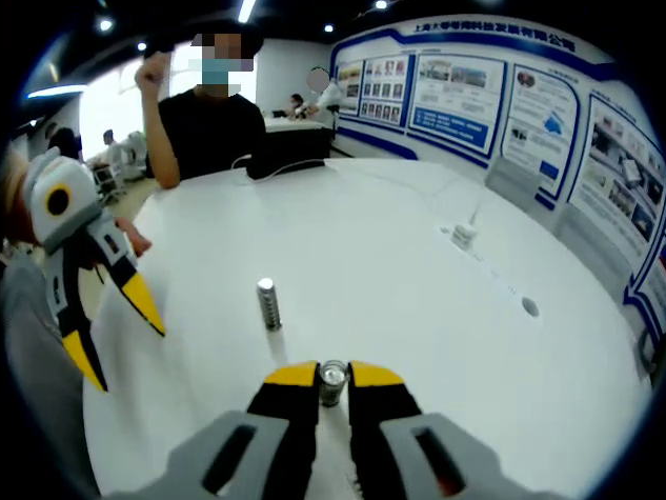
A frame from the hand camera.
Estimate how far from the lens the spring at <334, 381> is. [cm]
approximately 11.1 cm

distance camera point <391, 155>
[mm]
approximately 2800 mm

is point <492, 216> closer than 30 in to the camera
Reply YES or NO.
YES

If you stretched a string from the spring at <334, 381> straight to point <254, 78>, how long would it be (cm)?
approximately 475.9 cm

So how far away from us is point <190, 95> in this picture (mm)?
approximately 406 mm

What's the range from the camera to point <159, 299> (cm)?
approximately 19.8 cm

